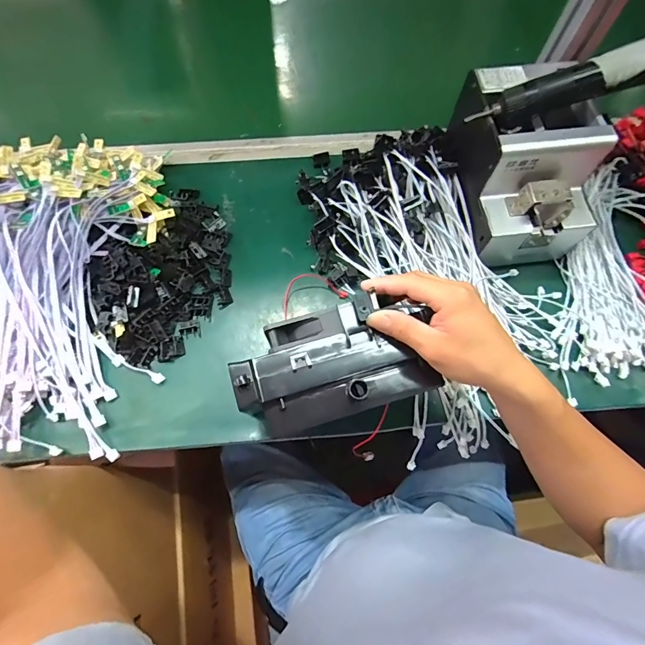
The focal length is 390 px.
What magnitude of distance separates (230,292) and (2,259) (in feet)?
0.858

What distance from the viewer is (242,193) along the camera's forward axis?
54.1 centimetres

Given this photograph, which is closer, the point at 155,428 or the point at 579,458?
the point at 579,458

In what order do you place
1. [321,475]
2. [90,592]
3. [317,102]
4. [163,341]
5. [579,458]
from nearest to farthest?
1. [90,592]
2. [579,458]
3. [163,341]
4. [321,475]
5. [317,102]

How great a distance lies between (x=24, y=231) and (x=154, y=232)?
144mm

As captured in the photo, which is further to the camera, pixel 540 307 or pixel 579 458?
pixel 540 307

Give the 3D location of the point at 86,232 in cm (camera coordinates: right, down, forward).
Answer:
(-29.6, -11.3, 48.3)

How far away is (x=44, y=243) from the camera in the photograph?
0.461 metres

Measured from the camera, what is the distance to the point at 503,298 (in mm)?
461

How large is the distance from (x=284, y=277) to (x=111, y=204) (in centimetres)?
24.6

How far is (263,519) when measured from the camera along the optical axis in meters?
0.586

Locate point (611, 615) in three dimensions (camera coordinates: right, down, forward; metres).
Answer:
(0.153, 0.155, 0.204)

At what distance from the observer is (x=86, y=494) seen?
40.3 centimetres

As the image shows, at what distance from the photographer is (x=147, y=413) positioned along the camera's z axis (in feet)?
1.459

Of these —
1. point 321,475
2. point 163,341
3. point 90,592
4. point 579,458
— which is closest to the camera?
point 90,592

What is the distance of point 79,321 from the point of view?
45.1 centimetres

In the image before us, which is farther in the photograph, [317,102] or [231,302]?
[317,102]

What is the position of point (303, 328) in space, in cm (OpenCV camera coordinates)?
(-1.7, 0.5, 33.6)

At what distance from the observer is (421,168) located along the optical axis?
48.4 cm

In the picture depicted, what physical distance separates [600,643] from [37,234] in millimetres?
609

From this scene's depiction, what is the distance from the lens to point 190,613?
589 millimetres

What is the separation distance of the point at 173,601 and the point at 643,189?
0.857m

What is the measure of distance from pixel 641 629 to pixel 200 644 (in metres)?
0.636
